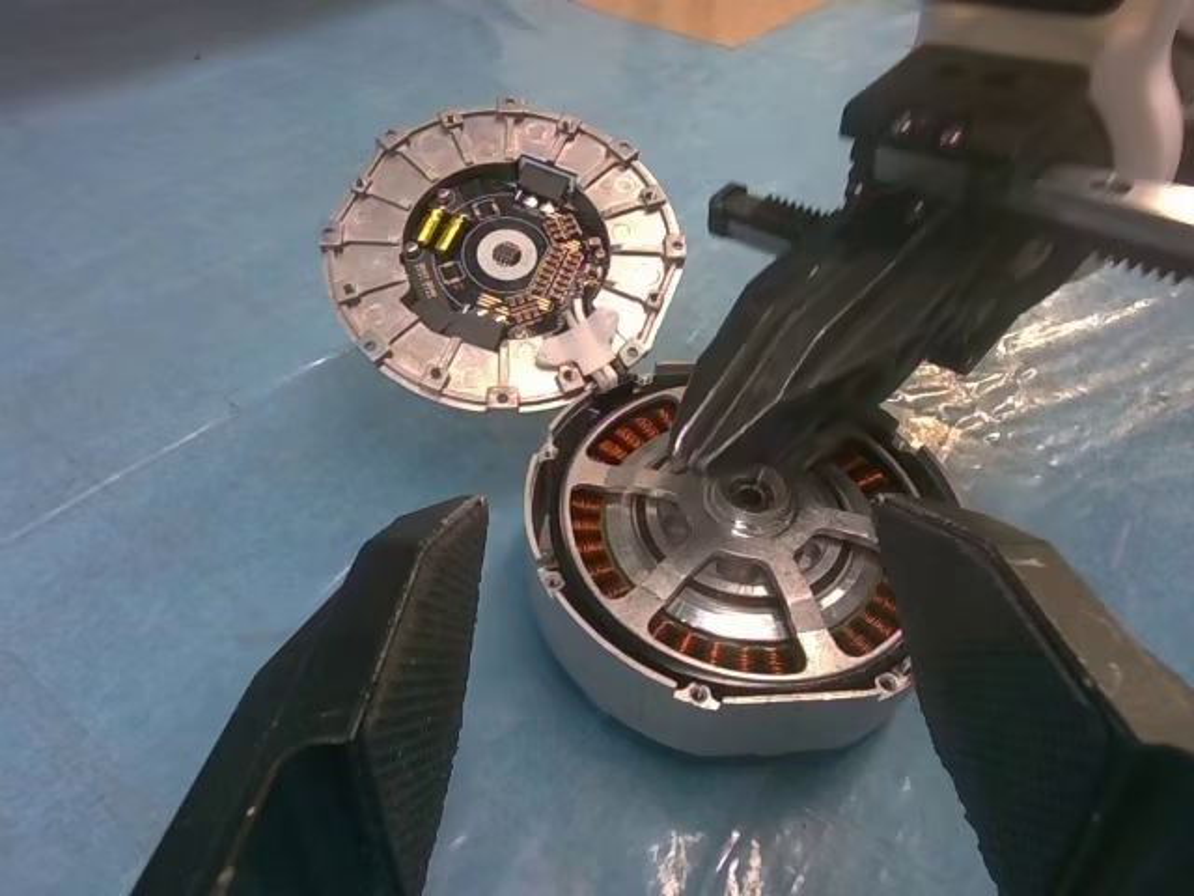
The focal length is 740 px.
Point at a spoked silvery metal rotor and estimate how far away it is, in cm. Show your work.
Location: (504, 247)
Opposite edges: (352, 194), (657, 324)
Apparent size = sqrt((657 - 352)**2 + (324 - 194)**2) = 332 px
Real size ~ 8.1 cm
Depth = focal length * real size / apparent size = 740 * 8.1 / 332 = 18.1 cm
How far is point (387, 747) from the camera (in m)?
0.065
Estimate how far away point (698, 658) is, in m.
0.141
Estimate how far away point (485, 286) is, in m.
0.183
